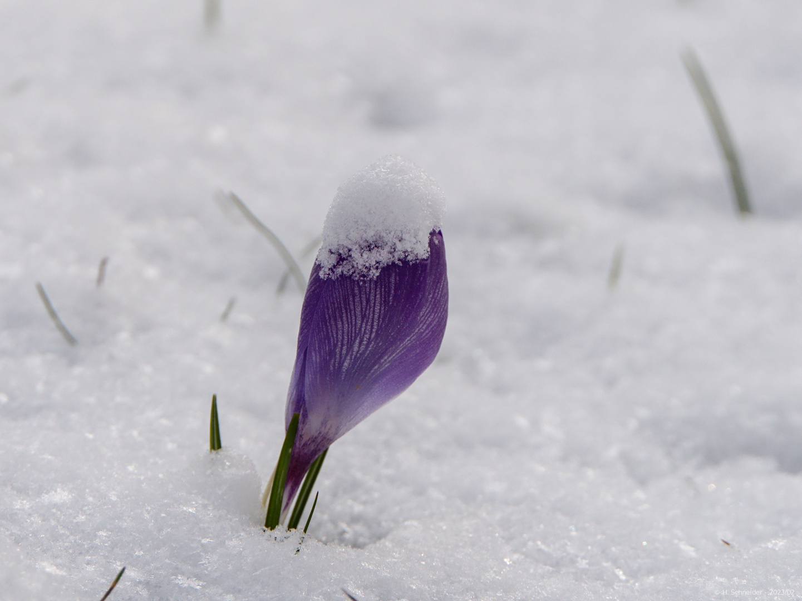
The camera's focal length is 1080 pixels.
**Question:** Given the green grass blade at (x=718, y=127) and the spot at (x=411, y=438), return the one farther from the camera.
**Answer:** green grass blade at (x=718, y=127)

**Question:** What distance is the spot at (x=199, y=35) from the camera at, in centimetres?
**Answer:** 24.2

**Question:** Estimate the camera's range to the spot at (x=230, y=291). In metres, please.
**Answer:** 0.177

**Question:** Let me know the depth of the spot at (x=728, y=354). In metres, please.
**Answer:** 0.172

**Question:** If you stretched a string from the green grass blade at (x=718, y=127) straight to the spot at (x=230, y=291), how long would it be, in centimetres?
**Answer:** 10.0

